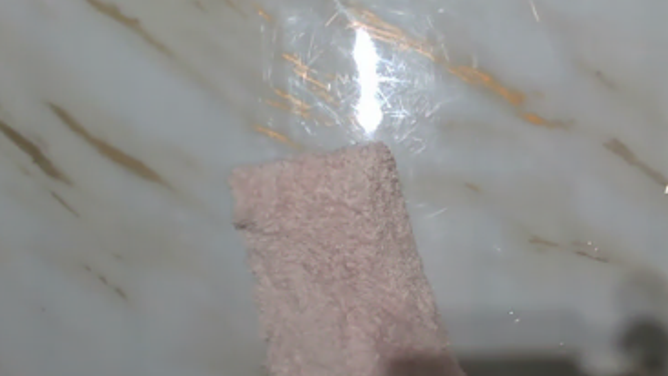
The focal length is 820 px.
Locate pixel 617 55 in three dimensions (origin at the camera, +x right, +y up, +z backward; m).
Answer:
(0.146, 0.068, -0.421)

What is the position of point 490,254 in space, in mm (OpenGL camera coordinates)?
(81, -35, -423)

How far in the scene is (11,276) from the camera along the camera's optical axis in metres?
0.436

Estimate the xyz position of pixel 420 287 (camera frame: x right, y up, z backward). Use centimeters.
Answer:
(4.3, -4.9, -40.3)

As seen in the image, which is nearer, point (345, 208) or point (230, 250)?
point (345, 208)

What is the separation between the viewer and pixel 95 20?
436 millimetres

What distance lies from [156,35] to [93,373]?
17.7 centimetres

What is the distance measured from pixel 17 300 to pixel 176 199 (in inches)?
3.81

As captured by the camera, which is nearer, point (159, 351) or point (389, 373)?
point (389, 373)

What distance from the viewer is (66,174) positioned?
43.6 cm

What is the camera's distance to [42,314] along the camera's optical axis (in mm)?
435

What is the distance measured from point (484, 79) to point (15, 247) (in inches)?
10.12

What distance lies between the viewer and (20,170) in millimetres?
437

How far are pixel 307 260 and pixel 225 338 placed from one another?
72 mm

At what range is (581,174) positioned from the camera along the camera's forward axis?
1.381ft

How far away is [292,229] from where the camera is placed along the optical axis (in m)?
0.388

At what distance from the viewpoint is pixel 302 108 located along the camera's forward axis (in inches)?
16.93

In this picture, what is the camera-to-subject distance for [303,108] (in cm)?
43.0

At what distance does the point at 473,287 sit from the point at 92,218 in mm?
201

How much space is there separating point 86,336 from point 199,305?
6.0cm

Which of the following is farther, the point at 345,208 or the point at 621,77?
the point at 621,77
